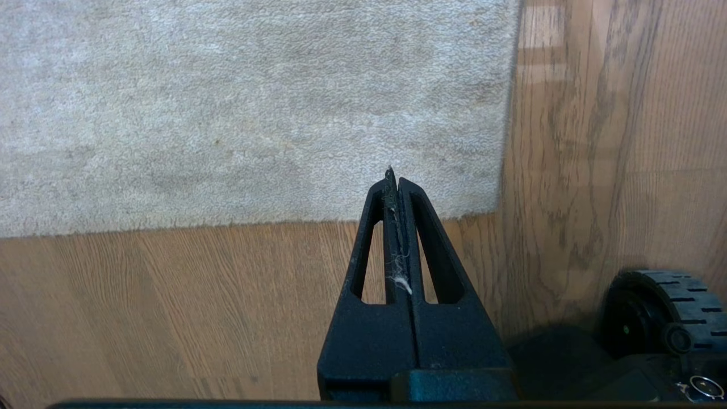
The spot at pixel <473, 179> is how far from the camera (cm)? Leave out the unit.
43.6
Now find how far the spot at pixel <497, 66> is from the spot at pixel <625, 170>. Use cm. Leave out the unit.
21.3
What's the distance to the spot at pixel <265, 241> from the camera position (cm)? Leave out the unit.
50.2
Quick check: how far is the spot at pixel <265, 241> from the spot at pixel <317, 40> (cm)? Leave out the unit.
26.4
